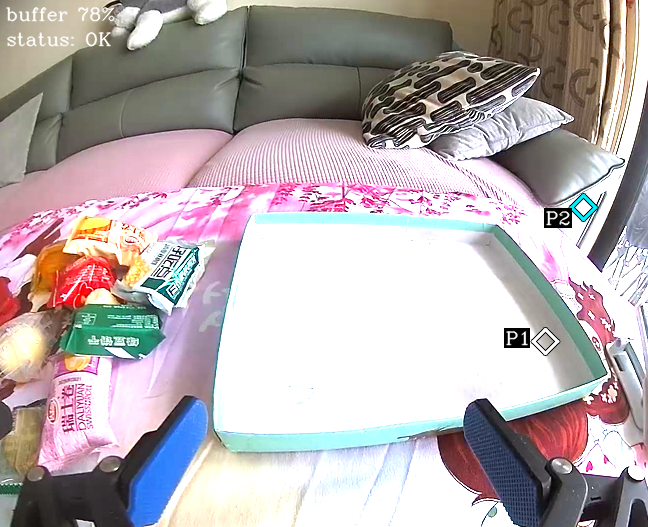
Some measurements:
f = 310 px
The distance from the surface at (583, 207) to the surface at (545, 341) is 59 cm.
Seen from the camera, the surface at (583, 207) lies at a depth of 56 cm.
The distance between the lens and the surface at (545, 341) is 22 cm.
